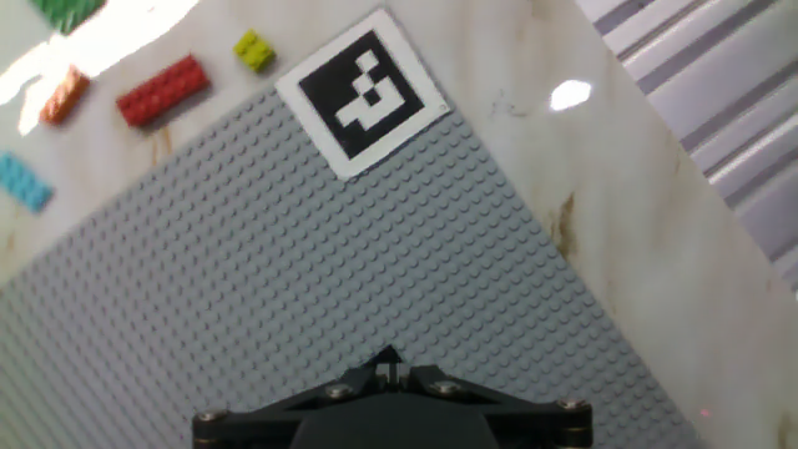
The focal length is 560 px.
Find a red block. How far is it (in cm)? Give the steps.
Position in the image: (162, 91)
Edge pixels: (123, 117), (202, 67)
Apparent size = sqrt((202 - 123)^2 + (117 - 67)^2) = 93 px
True size ≈ 5.1 cm
Depth = focal length * true size / apparent size = 560 * 5.1 / 93 = 30.7 cm
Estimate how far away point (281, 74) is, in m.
0.304
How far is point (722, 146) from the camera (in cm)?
30.3
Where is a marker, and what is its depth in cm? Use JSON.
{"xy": [362, 91], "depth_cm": 30.3}
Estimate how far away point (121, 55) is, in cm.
30.5
